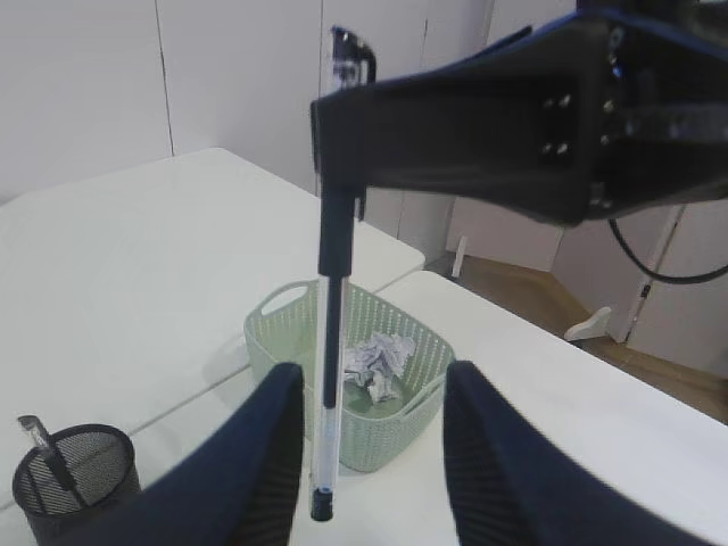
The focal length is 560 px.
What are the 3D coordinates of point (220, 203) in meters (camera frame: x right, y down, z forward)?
(-0.261, -0.094, 1.012)

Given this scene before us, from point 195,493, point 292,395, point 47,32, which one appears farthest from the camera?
point 47,32

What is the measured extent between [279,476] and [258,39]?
48.11 inches

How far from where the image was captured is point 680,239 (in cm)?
165.9

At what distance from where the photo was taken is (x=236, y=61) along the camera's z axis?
1.173 m

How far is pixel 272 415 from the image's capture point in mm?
93

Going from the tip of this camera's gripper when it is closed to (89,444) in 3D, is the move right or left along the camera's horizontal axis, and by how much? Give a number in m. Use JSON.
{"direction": "left", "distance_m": 0.223}

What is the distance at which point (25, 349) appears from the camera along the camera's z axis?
2.175 feet

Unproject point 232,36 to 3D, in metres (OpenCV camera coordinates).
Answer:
(-0.268, -0.441, 1.140)

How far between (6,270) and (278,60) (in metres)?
0.715

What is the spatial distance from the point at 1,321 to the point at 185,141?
1.878 feet

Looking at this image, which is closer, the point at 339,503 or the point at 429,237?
the point at 339,503

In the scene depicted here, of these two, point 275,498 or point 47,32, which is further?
point 47,32

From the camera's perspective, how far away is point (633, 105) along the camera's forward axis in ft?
0.526

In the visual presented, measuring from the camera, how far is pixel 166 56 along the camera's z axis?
1057 mm

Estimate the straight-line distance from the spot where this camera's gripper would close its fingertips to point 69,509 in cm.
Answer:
42.6

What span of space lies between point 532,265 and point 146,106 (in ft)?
5.045

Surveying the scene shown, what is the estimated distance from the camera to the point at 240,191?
3.468ft

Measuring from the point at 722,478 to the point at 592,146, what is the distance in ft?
1.914

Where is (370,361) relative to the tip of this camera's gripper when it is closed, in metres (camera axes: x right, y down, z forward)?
(0.004, 0.087, 0.505)

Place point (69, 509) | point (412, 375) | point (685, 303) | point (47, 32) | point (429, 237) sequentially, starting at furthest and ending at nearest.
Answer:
point (429, 237) → point (685, 303) → point (47, 32) → point (412, 375) → point (69, 509)

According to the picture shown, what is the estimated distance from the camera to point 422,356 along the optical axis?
62.3 centimetres

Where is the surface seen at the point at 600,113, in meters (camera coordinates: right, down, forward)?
(0.067, -0.040, 0.161)

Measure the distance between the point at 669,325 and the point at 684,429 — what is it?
4.352 feet

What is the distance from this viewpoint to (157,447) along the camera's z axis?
0.563 meters

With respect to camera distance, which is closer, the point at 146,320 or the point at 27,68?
the point at 146,320

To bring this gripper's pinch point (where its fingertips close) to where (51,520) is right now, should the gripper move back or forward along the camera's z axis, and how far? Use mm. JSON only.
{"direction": "forward", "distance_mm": 272}
